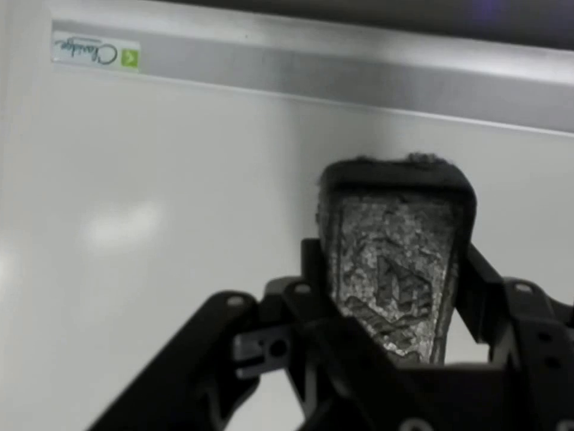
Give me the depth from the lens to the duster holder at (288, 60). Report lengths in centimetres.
22 centimetres
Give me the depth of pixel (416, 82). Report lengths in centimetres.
22 centimetres
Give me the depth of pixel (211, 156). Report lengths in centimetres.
24 centimetres
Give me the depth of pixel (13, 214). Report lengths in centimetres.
26 centimetres
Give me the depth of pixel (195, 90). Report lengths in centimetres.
24 centimetres
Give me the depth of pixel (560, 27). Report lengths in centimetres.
21 centimetres
